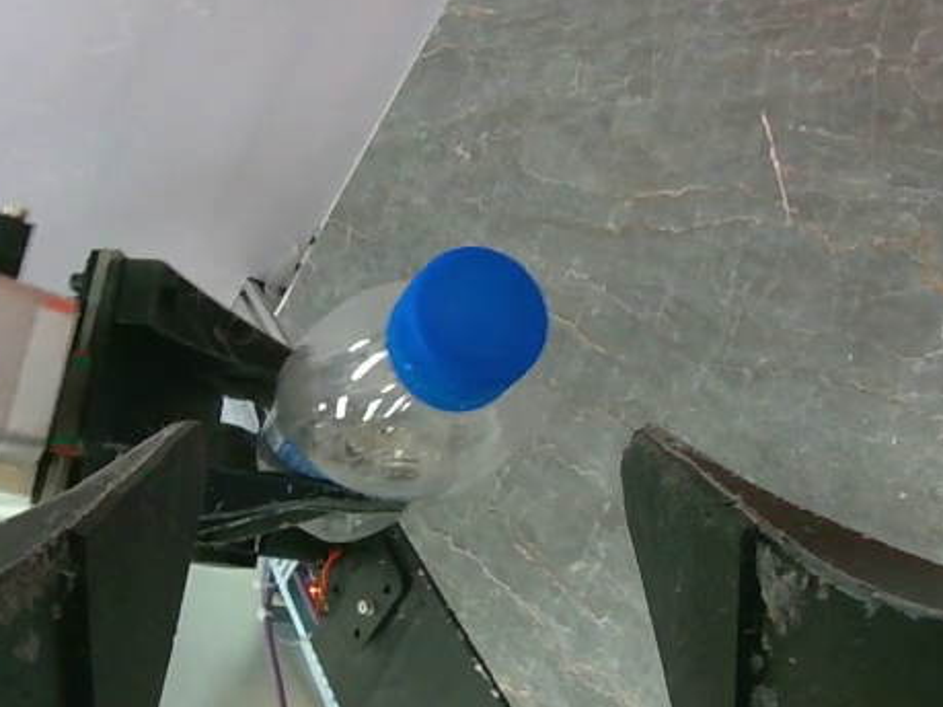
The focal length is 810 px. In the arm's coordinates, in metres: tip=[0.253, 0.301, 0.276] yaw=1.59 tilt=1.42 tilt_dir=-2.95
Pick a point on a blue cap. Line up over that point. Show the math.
Blue cap: at (465, 329)
Spot straight below the gripper: (918, 589)
Error right in the picture ≈ 0.009 m, ignoring height (the point only appears left of the landing spot because of the viewpoint)
Error up in the picture ≈ 0.023 m
Picture right, in the arm's axes = (cos(yaw), sin(yaw)) = (cos(1.59), sin(1.59)) = (-0.019, 1.000)
Picture up, in the arm's axes = (-sin(yaw), cos(yaw)) = (-1.000, -0.019)
Move = error right × picture right + error up × picture up = 0.009 × (-0.019, 1.000) + 0.023 × (-1.000, -0.019) = (-0.023, 0.009) m
New position = tip + move = (0.253, 0.301) + (-0.023, 0.009) = (0.230, 0.310) m
Distance to move = √((-0.023)² + 0.009²) = 0.025 m
Lined up before moving (within 0.02 m)? 0.025 ≥ 0.02, so no
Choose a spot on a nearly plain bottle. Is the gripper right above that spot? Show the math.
Nearly plain bottle: at (370, 385)
Spot straight below the gripper: (918, 589)
Error right in the picture ≈ -0.048 m
Error up in the picture ≈ 0.036 m
Picture right, in the arm's axes = (cos(yaw), sin(yaw)) = (cos(1.59), sin(1.59)) = (-0.019, 1.000)
Picture up, in the arm's axes = (-sin(yaw), cos(yaw)) = (-1.000, -0.019)
Move = error right × picture right + error up × picture up = -0.048 × (-0.019, 1.000) + 0.036 × (-1.000, -0.019) = (-0.035, -0.049) m
New position = tip + move = (0.253, 0.301) + (-0.035, -0.049) = (0.218, 0.252) m
Distance to move = √((-0.035)² + (-0.049)²) = 0.060 m
Lined up (within 0.02 m)? 0.060 ≥ 0.02, so no
